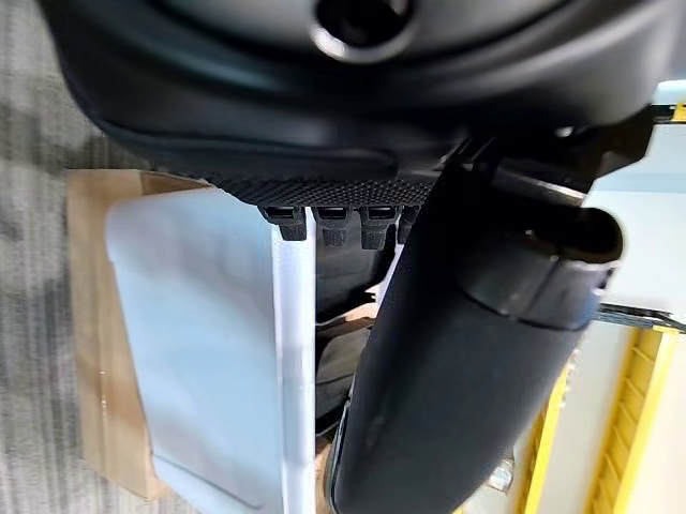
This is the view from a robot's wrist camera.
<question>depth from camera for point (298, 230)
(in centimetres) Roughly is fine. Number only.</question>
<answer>15</answer>
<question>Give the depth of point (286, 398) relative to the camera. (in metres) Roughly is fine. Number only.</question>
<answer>0.33</answer>
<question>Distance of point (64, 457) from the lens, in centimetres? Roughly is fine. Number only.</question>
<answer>51</answer>
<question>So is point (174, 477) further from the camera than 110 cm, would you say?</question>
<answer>no</answer>
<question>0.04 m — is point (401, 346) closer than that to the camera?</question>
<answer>no</answer>
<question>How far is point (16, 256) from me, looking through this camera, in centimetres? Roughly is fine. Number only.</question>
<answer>43</answer>
